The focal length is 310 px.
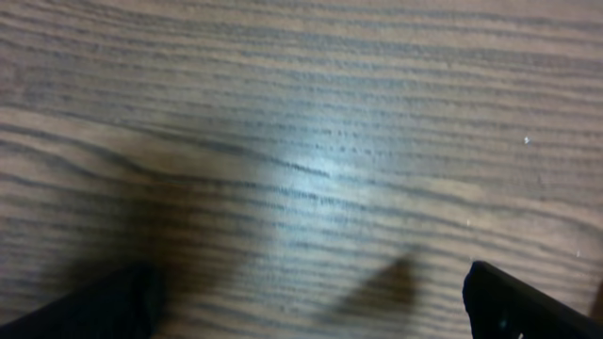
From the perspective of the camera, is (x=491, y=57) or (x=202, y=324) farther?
(x=491, y=57)

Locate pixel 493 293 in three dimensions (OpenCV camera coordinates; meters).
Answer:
(0.050, 0.032, 0.080)

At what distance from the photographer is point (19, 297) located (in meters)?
0.092

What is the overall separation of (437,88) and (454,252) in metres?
0.068

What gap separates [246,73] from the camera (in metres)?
0.113

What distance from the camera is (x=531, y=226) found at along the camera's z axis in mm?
130

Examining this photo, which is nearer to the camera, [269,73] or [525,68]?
[269,73]

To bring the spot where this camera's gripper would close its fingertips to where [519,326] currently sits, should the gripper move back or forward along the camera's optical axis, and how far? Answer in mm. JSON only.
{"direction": "back", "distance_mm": 25}

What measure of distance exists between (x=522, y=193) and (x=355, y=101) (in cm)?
8.3

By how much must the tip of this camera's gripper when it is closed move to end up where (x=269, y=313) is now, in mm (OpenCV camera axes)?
(-10, 16, 11)

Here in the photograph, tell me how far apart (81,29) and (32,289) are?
0.086 meters

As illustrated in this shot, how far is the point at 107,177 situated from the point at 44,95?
3.4 centimetres

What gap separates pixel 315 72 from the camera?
11.8 cm

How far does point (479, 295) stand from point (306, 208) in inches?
2.33

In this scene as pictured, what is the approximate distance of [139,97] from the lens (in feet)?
0.343

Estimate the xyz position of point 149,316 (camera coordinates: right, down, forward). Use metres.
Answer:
(-0.045, 0.043, 0.090)

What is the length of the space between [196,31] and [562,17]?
0.167 m

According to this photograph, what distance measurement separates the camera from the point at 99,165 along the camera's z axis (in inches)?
3.94

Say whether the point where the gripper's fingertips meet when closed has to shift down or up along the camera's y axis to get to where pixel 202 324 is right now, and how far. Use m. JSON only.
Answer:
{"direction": "down", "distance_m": 0.018}

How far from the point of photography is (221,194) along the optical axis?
0.350 ft

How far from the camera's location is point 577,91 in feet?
0.465

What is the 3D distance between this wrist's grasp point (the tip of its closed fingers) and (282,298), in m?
0.017

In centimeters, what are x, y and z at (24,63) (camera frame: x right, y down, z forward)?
(-9.0, -3.5, 9.9)

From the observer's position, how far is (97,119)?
0.101m
